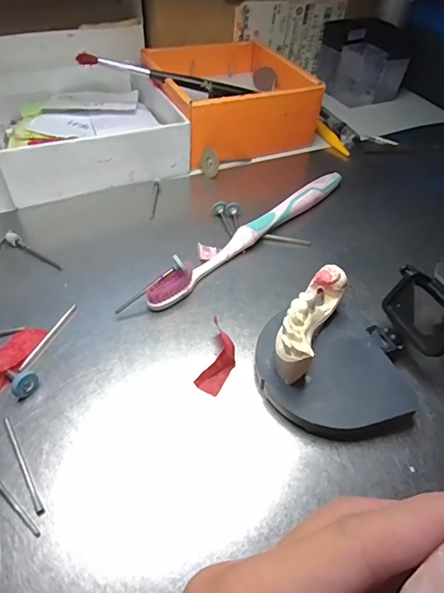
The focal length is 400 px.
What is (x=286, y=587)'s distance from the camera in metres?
0.094

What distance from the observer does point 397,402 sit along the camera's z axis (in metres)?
0.176

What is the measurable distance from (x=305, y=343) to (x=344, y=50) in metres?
0.367

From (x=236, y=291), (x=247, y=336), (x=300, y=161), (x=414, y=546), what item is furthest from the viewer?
(x=300, y=161)

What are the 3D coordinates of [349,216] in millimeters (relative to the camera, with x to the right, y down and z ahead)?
(91, -57, 288)

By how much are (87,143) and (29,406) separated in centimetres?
17.5

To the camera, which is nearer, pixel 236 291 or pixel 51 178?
pixel 236 291

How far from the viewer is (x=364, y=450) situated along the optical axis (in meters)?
0.172

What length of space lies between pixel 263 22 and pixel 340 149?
153 millimetres

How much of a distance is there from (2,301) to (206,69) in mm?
287

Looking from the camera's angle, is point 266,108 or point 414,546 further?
point 266,108

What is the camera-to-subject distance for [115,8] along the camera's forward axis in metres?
0.408

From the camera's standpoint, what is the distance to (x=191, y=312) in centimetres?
21.7

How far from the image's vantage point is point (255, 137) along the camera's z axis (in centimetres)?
32.3

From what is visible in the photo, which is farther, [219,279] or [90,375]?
[219,279]

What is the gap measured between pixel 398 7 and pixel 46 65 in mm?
377

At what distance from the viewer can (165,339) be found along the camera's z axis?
20.4 cm

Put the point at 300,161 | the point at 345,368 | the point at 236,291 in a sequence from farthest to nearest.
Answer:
the point at 300,161
the point at 236,291
the point at 345,368

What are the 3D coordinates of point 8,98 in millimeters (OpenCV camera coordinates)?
(-181, -168, 340)

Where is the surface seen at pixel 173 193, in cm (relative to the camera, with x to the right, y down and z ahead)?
(-3.8, -8.2, 31.8)

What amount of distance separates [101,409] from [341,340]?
11.7 centimetres

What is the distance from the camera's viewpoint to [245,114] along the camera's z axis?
0.999 ft

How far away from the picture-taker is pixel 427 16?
1.372ft
